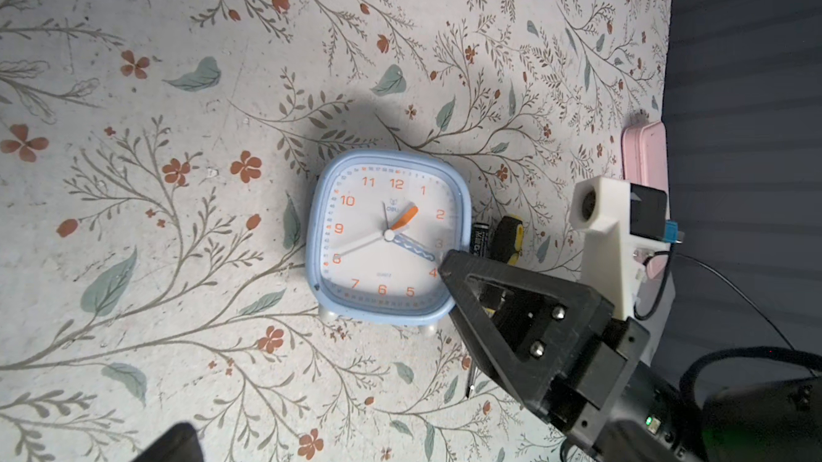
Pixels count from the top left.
- How far is the alarm from the end effector fingertips in centimeters?
= 14.1
